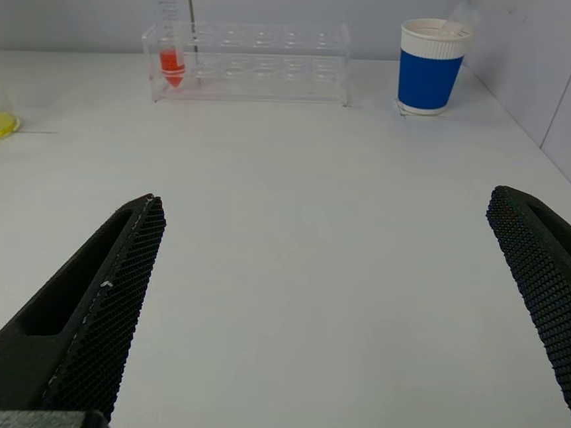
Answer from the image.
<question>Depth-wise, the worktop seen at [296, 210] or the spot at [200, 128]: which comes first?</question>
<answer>the worktop seen at [296, 210]</answer>
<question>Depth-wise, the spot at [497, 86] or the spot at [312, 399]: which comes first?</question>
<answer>the spot at [312, 399]</answer>
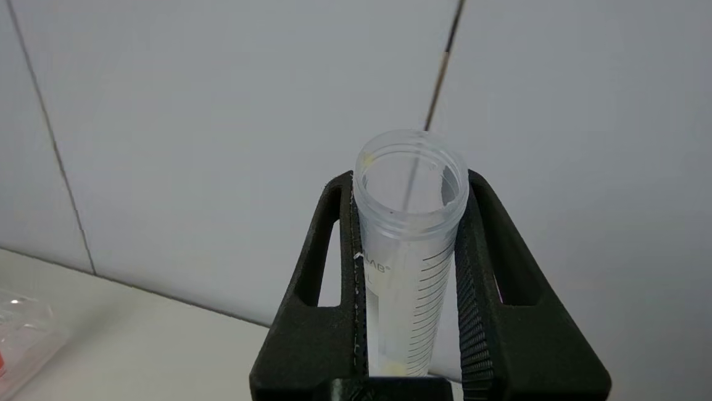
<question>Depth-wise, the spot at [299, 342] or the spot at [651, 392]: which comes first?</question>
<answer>the spot at [299, 342]</answer>
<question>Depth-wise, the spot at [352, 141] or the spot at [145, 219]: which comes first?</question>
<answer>the spot at [352, 141]</answer>
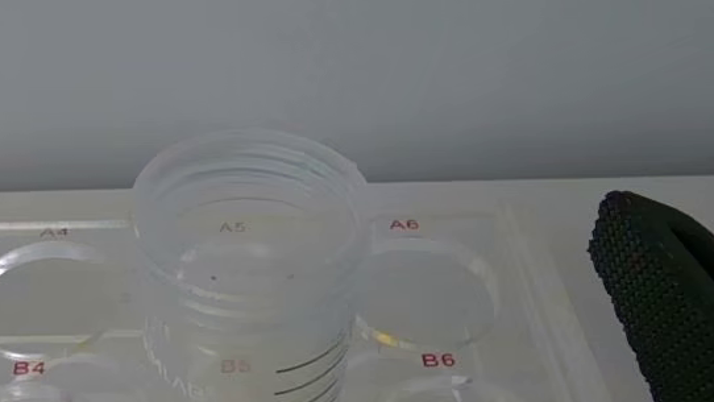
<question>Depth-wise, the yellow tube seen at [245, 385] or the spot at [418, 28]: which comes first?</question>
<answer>the yellow tube seen at [245, 385]</answer>
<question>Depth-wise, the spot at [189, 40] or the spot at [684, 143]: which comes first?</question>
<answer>the spot at [189, 40]</answer>
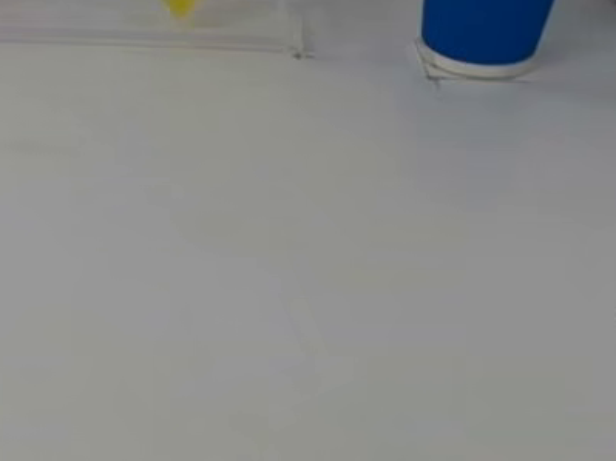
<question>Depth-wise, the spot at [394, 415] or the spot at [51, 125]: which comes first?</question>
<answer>the spot at [394, 415]</answer>
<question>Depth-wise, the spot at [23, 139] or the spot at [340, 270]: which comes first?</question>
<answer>the spot at [340, 270]</answer>
